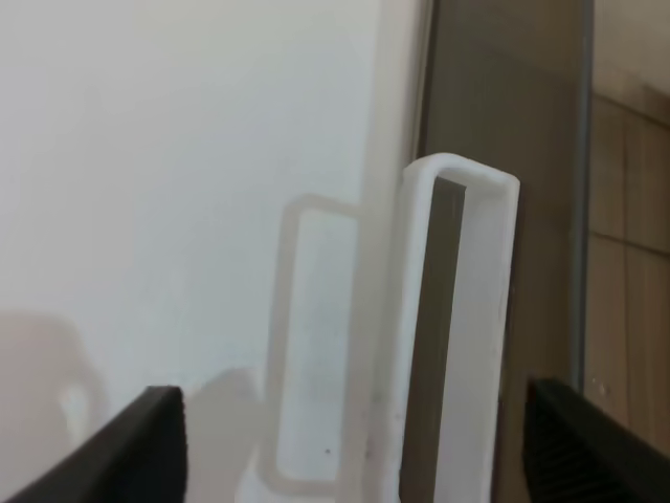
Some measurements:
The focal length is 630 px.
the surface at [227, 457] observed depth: 191 millimetres
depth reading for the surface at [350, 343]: 217 millimetres
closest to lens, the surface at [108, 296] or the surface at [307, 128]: the surface at [108, 296]
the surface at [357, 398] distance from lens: 216 millimetres
